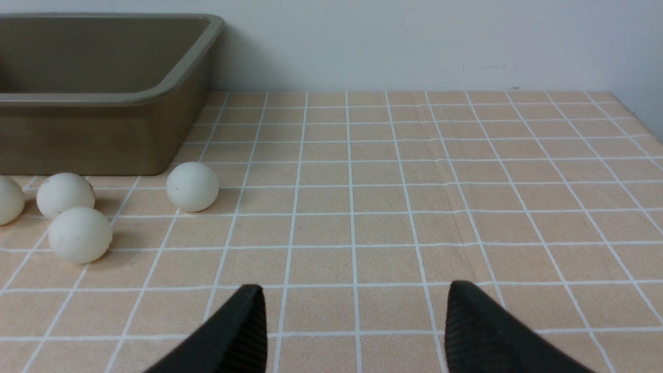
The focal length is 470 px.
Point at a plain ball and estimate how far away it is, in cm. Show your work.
Pixel: (79, 229)
Edge pixels: (80, 207), (80, 263)
Size in the image = 263 - 207 = 56 px
Physical size ~ 3.9 cm
Depth = focal length * physical size / size in the image = 470 * 3.9 / 56 = 32.7 cm
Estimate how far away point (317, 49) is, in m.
0.556
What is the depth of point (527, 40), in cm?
54.3
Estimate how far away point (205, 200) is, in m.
0.375
